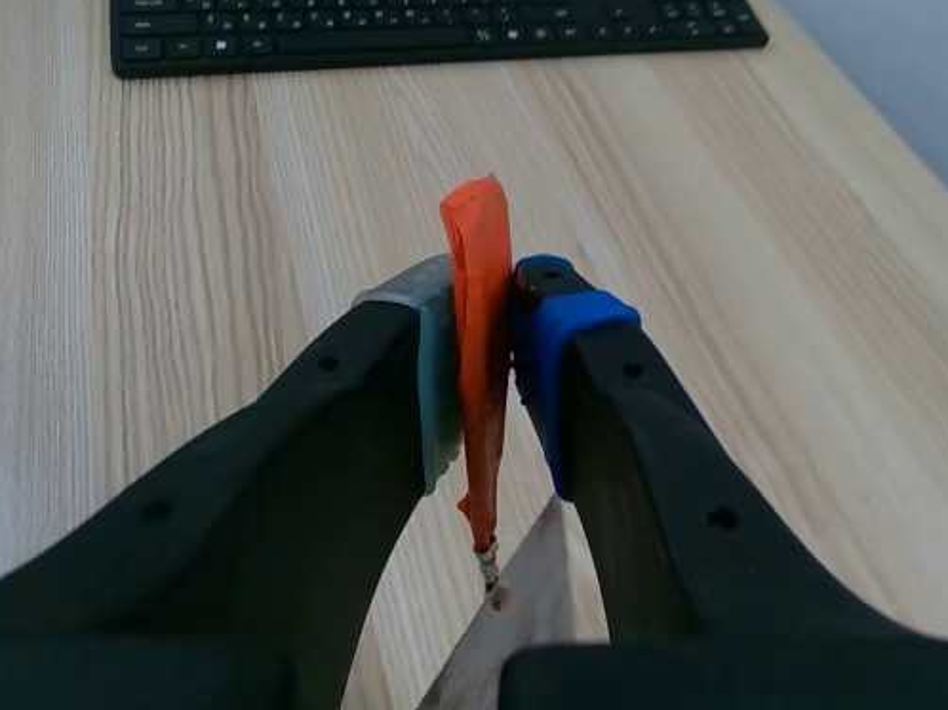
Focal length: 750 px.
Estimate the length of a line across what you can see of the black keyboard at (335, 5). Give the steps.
Real span ≈ 41.0 cm
Opposite edges: (110, 8), (742, 1)
Span in the image = √((742 − 110)² + (8 − 1)²) = 632 px
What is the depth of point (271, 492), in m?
0.070
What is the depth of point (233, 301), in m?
0.326
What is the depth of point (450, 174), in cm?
39.9
